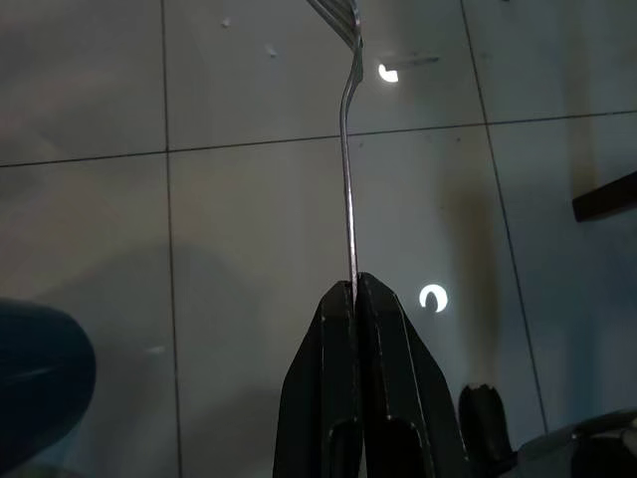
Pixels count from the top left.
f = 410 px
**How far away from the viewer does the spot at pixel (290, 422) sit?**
about 68 mm

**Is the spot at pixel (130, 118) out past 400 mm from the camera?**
yes

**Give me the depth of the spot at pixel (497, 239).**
about 730 mm

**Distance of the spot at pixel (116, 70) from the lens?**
about 820 mm

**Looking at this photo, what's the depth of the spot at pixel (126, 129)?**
about 783 mm

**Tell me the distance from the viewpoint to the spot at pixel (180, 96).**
about 790 mm

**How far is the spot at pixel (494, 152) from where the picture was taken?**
about 779 mm

